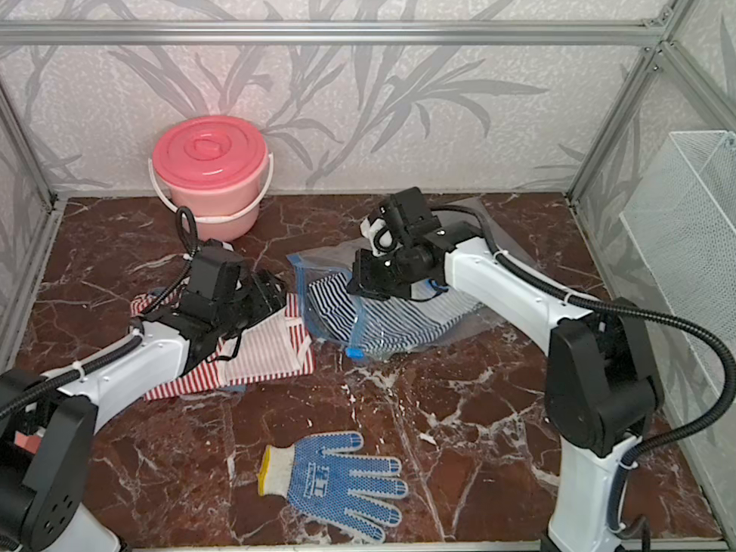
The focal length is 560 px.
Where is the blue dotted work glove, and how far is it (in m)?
(321, 476), 0.846 m
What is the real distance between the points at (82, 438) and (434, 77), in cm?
88.6
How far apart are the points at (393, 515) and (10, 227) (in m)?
0.898
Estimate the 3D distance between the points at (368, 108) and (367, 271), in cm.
41.6
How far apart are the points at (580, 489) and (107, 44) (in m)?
0.977
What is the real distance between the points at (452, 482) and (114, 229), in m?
0.803
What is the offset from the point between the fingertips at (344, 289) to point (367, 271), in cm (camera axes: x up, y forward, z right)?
3.5, -9.6, 2.6
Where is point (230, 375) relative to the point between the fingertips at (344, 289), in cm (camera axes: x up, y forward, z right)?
-14.1, -2.0, -19.0
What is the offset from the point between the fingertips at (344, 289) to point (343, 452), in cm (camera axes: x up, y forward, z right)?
-25.0, -7.1, -0.8
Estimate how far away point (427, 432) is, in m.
0.896
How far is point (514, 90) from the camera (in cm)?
107.9
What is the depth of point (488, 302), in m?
0.639
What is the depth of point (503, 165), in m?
1.229
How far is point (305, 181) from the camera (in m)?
1.247
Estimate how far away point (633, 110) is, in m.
1.064
